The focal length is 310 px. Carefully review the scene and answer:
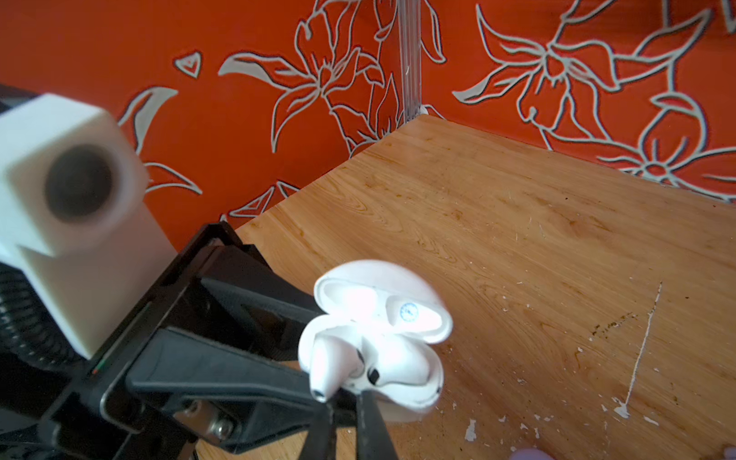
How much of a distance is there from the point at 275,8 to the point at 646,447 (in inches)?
28.01

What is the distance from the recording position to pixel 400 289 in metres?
0.103

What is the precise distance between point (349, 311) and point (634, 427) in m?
0.342

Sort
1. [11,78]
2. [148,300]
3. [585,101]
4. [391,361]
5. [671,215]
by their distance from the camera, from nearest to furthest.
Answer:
1. [391,361]
2. [148,300]
3. [11,78]
4. [671,215]
5. [585,101]

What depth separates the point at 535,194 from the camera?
1.746ft

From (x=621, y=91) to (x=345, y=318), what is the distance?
2.051ft

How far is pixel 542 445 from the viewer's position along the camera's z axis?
292 millimetres

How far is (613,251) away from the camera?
43.3 centimetres

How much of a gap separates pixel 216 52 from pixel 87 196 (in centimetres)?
51.2

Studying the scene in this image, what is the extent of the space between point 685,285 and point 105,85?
2.572ft

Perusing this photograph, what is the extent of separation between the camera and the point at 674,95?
0.478 metres

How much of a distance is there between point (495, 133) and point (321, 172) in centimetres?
40.4

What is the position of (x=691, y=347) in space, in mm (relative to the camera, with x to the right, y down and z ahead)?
(328, 113, 338)

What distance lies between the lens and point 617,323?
36.4cm

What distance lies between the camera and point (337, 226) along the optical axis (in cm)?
54.2

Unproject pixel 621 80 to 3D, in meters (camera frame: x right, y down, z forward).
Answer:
(0.393, -0.218, 0.511)

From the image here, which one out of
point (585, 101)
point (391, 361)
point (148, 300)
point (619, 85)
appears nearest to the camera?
point (391, 361)

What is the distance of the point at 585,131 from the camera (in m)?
0.582

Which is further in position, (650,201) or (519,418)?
(650,201)

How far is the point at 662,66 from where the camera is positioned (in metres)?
0.472

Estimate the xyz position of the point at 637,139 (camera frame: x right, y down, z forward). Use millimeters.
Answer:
(435, -138, 533)

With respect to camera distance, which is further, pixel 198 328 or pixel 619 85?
pixel 619 85

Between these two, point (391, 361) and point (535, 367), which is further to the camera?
point (535, 367)
